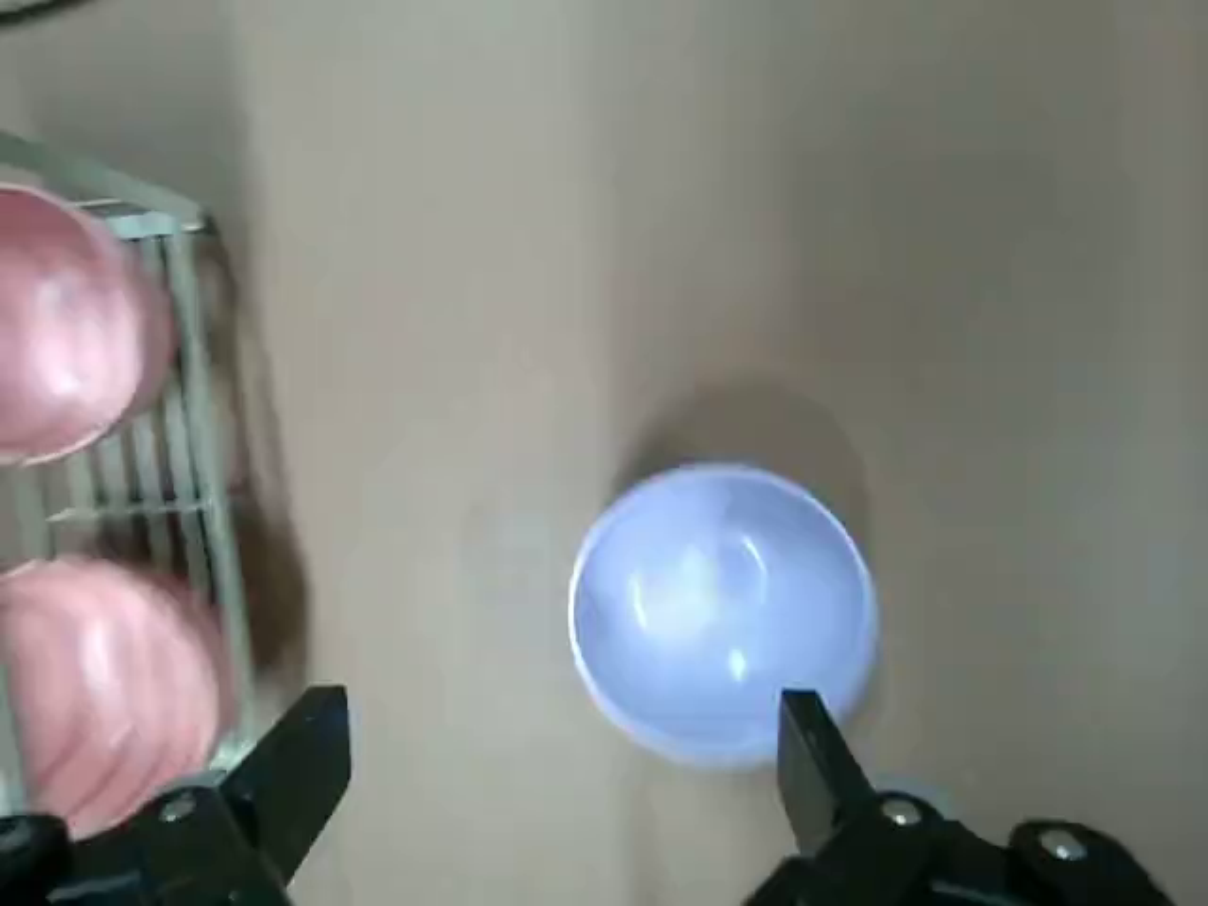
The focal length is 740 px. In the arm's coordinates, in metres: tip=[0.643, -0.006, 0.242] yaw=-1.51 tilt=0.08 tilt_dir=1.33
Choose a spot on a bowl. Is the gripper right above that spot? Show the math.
Bowl: at (723, 593)
Going straight down, the gripper lands at: (633, 519)
Offset right in the image ≈ 0.044 m
Offset up in the image ≈ -0.031 m
Image right, in the arm's axes = (cos(yaw), sin(yaw)) = (cos(-1.51), sin(-1.51)) = (0.061, -0.998)
Image up, in the arm's axes = (-sin(yaw), cos(yaw)) = (0.998, 0.061)
Move = offset right × image right + offset up × image up = 0.044 × (0.061, -0.998) + (-0.031) × (0.998, 0.061) = (-0.028, -0.046) m
Goal = tip + move = (0.643, -0.006) + (-0.028, -0.046) = (0.615, -0.052) m
Length of the move = √((-0.028)² + (-0.046)²) = 0.054 m
Lined up (within 0.02 m)? 0.054 ≥ 0.02, so no
